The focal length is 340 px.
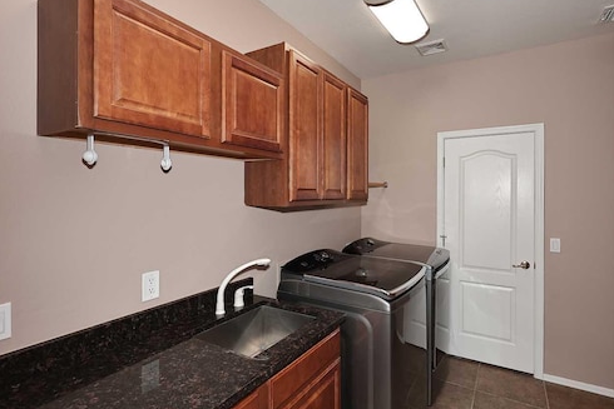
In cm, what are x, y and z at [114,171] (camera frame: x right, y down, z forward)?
(-75, -13, 137)

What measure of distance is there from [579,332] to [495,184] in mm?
1277

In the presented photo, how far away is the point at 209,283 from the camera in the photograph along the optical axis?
179 centimetres

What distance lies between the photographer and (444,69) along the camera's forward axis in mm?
3022

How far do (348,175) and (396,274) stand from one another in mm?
726

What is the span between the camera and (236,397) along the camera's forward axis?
1039mm

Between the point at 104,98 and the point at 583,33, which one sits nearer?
the point at 104,98

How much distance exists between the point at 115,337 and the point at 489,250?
2.76 m

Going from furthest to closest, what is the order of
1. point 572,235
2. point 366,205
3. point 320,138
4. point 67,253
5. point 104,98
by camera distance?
point 366,205 > point 572,235 > point 320,138 > point 67,253 > point 104,98

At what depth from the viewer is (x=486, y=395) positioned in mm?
2548

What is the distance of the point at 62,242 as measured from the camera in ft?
4.02

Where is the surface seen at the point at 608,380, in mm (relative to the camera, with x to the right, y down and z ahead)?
(2229, 1303, 2494)

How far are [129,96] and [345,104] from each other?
59.2 inches

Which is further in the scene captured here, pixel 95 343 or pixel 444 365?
pixel 444 365

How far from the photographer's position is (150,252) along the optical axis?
1506 mm

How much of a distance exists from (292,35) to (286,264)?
5.25 feet

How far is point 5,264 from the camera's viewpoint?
110cm

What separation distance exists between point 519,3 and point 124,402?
2.76 metres

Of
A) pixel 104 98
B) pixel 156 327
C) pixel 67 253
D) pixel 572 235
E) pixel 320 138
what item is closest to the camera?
pixel 104 98

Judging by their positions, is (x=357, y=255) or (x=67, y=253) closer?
(x=67, y=253)

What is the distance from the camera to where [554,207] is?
2642 mm

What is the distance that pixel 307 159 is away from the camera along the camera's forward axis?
1.94 metres

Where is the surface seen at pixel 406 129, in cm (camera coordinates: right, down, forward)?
(95, -72, 321)
